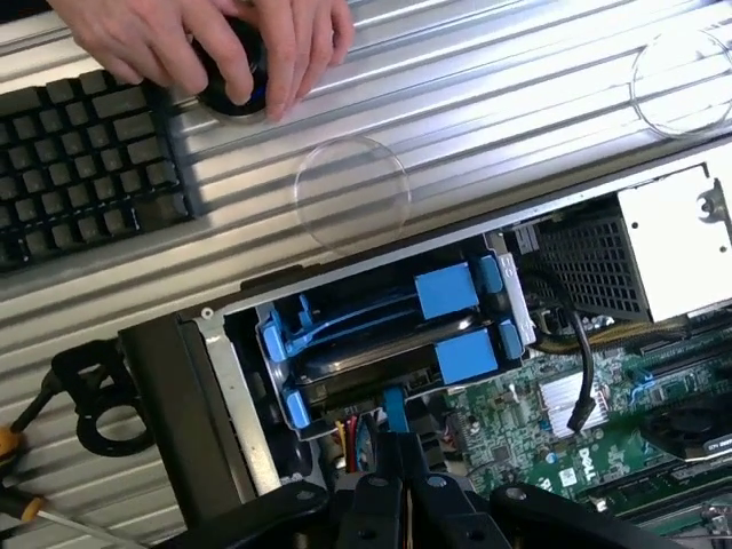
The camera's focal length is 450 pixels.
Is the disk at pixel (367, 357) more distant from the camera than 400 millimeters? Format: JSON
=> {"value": false}
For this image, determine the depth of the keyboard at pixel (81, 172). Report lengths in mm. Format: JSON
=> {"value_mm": 322}
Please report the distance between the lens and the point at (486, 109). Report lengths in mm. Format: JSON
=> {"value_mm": 369}
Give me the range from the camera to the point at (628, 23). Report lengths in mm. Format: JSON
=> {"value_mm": 371}
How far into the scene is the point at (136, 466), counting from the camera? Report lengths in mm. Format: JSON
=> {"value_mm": 367}
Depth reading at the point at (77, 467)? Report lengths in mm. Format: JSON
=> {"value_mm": 366}
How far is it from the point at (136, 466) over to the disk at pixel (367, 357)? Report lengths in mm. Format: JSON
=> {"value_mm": 270}
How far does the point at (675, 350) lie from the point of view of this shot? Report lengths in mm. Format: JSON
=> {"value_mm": 355}
